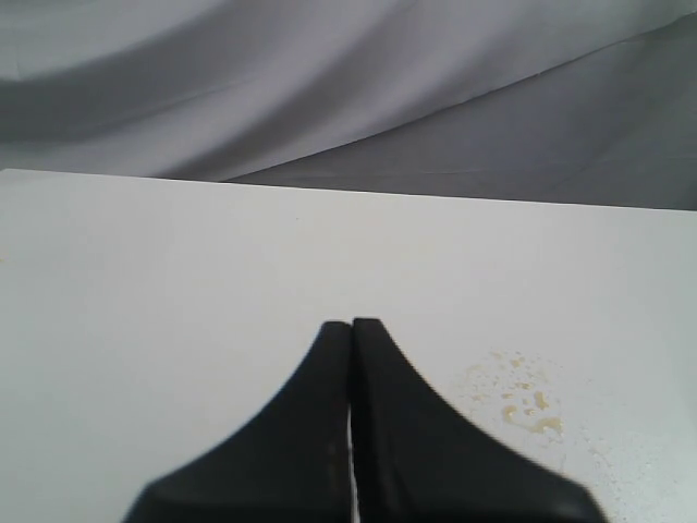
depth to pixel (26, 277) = 50.0 centimetres
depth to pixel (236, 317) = 45.3 centimetres
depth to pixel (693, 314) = 47.7 centimetres
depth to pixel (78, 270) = 51.1 centimetres
